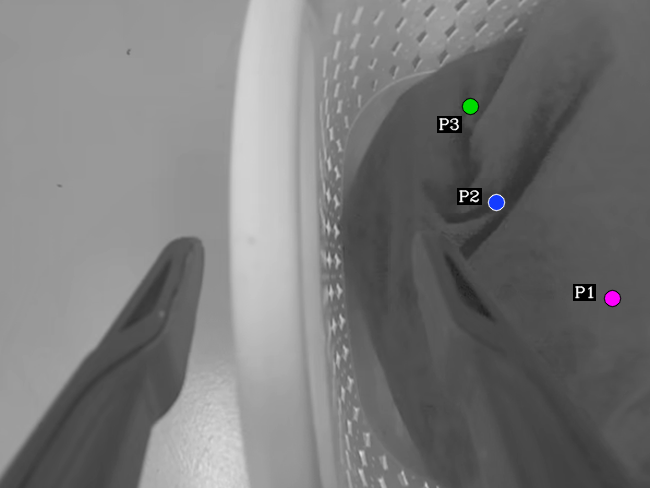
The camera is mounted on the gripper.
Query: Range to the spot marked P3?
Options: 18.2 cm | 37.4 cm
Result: 18.2 cm
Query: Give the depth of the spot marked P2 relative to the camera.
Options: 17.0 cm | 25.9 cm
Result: 17.0 cm
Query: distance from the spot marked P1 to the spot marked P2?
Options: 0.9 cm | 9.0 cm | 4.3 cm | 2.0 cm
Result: 4.3 cm
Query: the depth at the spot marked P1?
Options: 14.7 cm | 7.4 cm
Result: 14.7 cm
